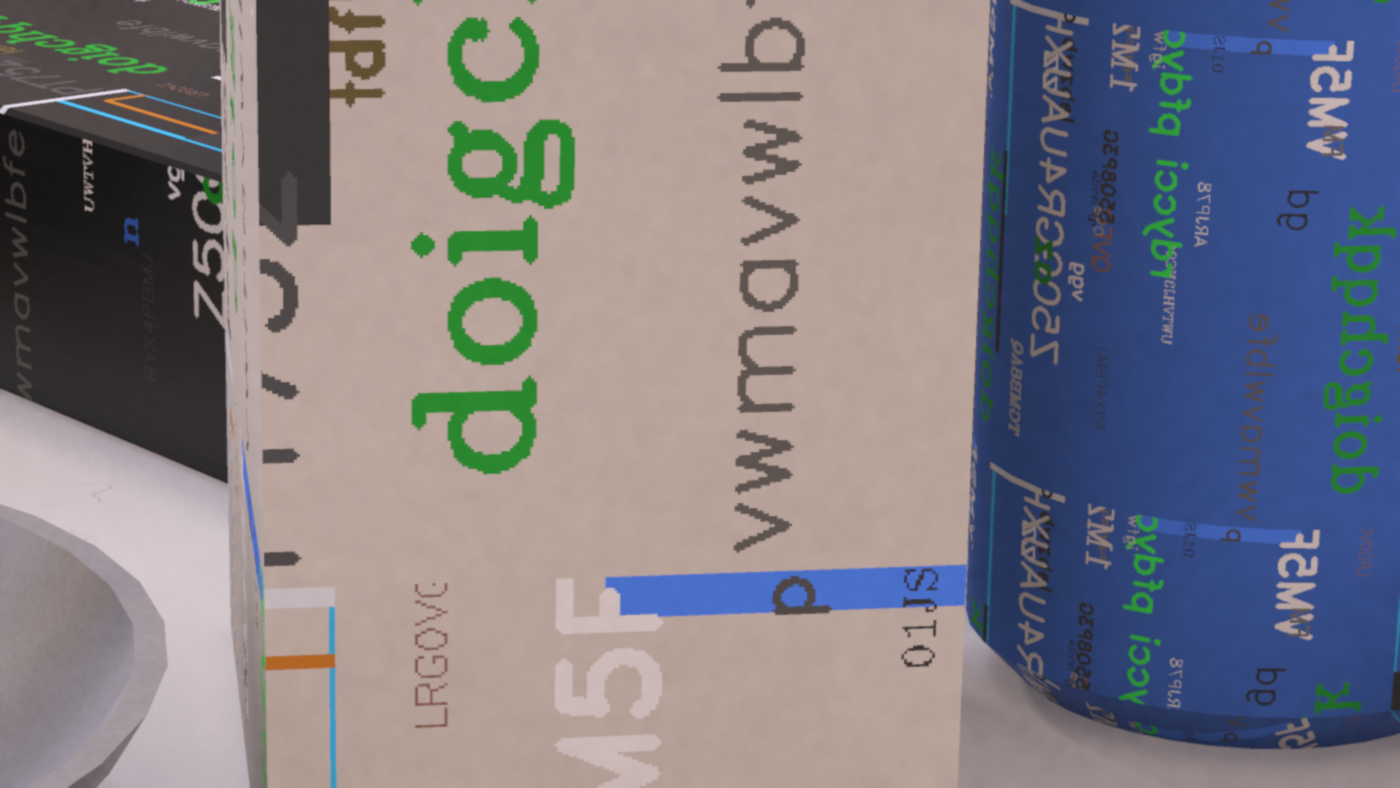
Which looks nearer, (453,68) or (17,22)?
(453,68)

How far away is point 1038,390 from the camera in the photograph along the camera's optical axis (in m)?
0.396

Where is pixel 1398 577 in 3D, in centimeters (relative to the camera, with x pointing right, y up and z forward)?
(7.5, -2.0, 39.0)

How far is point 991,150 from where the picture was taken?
402 mm

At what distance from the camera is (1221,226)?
37.8cm

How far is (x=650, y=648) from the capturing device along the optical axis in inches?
13.33

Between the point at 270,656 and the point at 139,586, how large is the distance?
0.031 meters

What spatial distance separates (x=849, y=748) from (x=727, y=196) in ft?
0.181

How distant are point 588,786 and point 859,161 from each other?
0.064 m

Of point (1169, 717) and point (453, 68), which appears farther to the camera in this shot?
point (1169, 717)

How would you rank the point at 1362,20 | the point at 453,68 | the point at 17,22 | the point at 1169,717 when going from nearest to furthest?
the point at 453,68, the point at 1362,20, the point at 1169,717, the point at 17,22

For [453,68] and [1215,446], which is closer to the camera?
[453,68]

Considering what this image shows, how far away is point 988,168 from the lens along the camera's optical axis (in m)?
0.404

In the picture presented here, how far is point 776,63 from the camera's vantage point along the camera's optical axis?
1.066ft

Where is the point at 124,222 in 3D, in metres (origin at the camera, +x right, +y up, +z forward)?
(-0.077, 0.023, 0.490)

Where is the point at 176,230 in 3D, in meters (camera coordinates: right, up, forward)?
(-0.069, 0.022, 0.481)

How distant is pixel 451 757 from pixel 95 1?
281 millimetres

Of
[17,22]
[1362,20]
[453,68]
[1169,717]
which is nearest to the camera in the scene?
[453,68]

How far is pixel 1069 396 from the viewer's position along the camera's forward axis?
0.392 meters

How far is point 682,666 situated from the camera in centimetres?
34.0

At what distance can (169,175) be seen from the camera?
1.575 feet

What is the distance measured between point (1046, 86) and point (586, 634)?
0.088 meters

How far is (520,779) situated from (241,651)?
0.211ft
